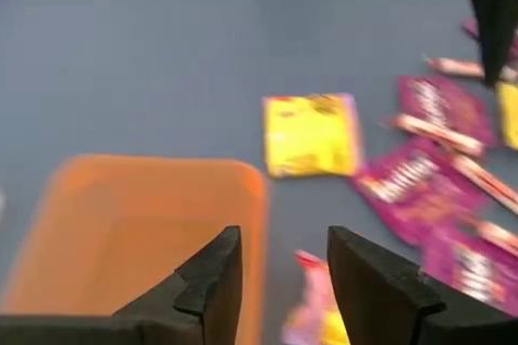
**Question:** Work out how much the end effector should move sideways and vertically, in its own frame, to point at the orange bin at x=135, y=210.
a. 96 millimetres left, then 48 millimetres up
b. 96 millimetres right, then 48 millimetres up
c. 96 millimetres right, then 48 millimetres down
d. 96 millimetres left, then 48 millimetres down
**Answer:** d

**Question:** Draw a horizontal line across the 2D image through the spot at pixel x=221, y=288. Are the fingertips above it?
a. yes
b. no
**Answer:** a

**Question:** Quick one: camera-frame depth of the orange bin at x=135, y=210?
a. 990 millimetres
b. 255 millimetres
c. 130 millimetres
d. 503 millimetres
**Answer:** b

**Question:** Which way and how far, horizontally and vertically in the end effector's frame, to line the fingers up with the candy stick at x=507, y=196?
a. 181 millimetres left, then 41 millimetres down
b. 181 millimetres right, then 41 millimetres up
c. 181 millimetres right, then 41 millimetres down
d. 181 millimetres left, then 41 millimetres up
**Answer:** c

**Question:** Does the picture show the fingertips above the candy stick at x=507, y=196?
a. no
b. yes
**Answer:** a

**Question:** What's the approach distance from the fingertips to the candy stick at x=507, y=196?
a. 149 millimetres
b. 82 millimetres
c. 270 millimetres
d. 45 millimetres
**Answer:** a

